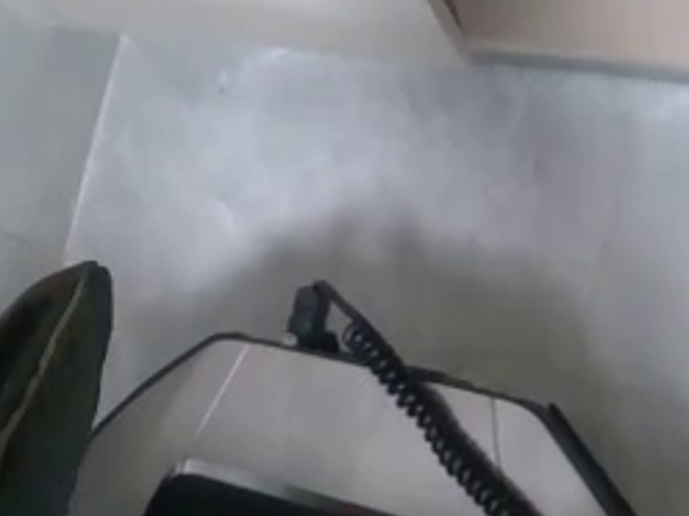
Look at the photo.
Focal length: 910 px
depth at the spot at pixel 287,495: 60 centimeters
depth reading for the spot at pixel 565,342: 79 centimeters
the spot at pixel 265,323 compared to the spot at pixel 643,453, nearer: The spot at pixel 643,453
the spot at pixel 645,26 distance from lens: 69 centimeters
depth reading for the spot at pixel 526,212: 83 centimeters
